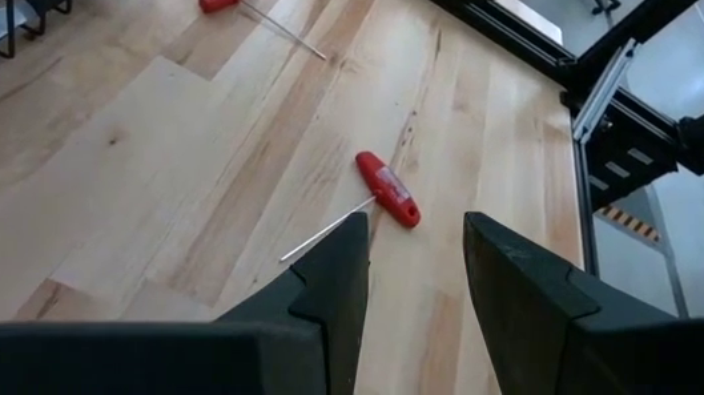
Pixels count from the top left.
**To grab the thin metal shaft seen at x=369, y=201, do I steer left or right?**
left

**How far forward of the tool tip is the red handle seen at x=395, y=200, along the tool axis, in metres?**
about 0.232 metres

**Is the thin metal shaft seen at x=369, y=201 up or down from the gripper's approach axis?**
down

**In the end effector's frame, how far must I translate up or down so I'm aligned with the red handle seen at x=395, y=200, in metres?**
down by 0.100 metres

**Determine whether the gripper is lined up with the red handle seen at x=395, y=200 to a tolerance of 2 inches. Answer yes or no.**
no

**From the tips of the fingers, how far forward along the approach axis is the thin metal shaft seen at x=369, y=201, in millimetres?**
about 233 millimetres

